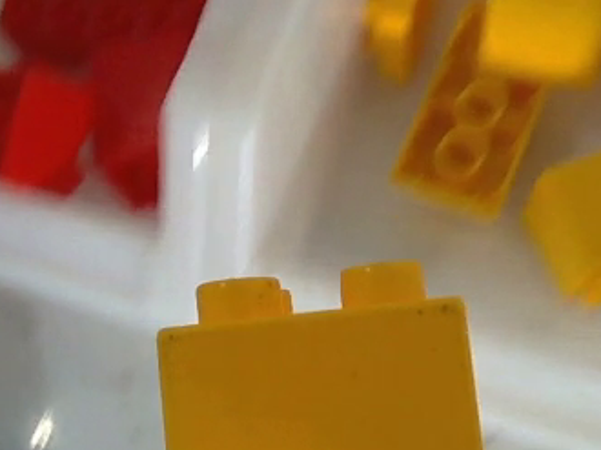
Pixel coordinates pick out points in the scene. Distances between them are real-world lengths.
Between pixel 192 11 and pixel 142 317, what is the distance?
9.9cm

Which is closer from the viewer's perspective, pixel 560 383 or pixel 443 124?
pixel 560 383

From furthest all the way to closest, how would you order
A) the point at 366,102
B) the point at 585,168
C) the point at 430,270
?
the point at 366,102
the point at 430,270
the point at 585,168

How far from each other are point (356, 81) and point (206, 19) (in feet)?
0.268

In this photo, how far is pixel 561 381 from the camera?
0.515 ft

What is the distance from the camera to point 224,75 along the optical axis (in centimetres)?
15.4

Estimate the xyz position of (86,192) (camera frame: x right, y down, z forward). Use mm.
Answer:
(-59, -9, 204)

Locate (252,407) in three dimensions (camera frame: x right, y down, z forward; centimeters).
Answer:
(-0.5, 1.8, 6.9)

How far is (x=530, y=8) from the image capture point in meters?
0.186

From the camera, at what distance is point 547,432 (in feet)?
0.538

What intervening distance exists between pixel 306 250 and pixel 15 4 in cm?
12.4

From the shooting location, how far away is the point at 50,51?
23.8 cm

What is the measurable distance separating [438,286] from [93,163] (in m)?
0.104

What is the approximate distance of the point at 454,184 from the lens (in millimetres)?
201

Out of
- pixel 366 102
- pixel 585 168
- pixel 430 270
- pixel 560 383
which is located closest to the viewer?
pixel 560 383

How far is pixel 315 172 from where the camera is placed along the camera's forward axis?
0.715 feet

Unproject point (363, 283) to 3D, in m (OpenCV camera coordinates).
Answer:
(0.007, 0.006, 0.075)

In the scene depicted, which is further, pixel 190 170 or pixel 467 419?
pixel 190 170

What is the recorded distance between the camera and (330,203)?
0.225m

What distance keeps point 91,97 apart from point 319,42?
0.210 feet

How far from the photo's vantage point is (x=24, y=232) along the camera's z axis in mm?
191

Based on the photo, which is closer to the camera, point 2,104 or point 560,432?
point 560,432
